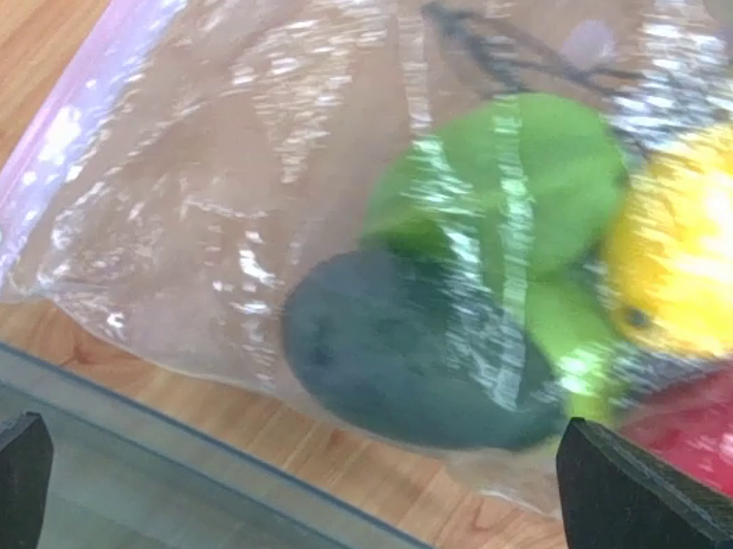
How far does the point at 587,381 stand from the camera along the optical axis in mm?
271

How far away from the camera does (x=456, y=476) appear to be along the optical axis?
0.351 metres

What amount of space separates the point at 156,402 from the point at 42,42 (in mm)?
176

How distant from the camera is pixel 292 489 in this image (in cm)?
29.5

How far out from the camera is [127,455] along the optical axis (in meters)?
0.367

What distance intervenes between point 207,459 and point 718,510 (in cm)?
21.7

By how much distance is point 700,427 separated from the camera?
0.888 ft

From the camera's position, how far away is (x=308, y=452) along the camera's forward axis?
14.75 inches

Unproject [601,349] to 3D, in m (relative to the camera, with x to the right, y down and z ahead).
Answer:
(0.069, 0.023, 0.272)

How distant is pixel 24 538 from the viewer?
132mm

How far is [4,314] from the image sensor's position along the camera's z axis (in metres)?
0.382

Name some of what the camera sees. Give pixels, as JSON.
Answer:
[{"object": "pink zipper strip", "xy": [95, 71]}]

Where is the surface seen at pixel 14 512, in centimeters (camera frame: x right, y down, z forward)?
(-5.2, 3.5, 12.7)
